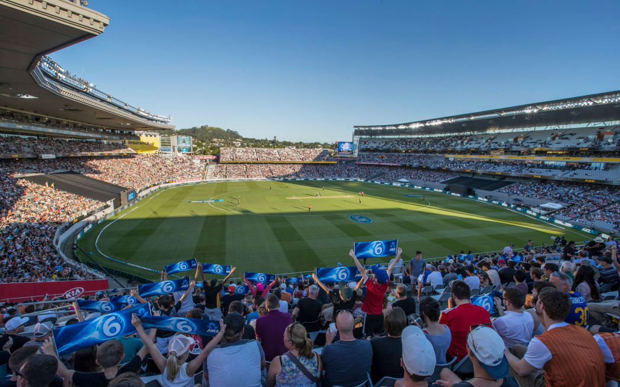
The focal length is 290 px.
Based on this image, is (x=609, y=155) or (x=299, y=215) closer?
(x=299, y=215)

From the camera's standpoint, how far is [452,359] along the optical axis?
4.34 m

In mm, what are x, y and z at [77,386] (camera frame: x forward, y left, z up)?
(3158, 2574, -2136)

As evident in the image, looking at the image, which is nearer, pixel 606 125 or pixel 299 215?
pixel 299 215

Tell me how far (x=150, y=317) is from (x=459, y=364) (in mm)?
4220

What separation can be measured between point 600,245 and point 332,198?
116 feet

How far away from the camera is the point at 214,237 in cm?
2550

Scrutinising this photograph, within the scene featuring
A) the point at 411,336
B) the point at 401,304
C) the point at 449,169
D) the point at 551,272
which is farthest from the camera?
the point at 449,169

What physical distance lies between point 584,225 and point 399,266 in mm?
29256

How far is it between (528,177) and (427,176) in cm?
2151

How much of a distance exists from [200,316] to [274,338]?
1.35 m

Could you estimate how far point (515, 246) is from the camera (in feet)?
79.8

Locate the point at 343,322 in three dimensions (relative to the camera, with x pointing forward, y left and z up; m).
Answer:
(3.38, -0.40, -1.53)

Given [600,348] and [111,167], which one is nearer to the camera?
[600,348]

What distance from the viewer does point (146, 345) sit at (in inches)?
142

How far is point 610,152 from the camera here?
1682 inches

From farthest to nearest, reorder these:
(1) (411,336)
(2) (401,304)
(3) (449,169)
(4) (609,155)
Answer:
(3) (449,169) → (4) (609,155) → (2) (401,304) → (1) (411,336)

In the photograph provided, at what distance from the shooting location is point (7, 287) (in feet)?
43.5

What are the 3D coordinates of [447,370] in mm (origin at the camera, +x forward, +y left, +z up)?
(3070, -1479, -1905)

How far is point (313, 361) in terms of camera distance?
3.33 metres

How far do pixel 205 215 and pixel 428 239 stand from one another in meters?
24.4

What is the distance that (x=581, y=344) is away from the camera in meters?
3.04

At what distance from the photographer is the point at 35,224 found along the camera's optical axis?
901 inches
